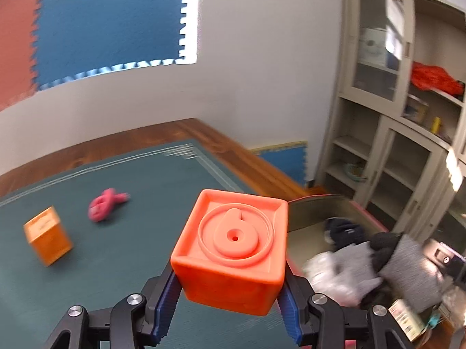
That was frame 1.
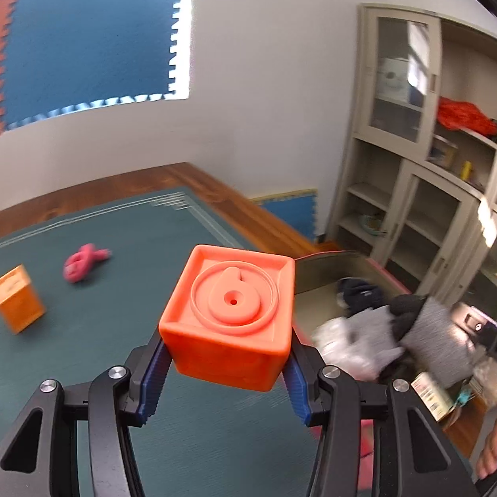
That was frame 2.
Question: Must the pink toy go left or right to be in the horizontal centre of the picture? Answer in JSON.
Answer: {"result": "right"}

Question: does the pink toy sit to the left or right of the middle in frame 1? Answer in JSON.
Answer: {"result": "left"}

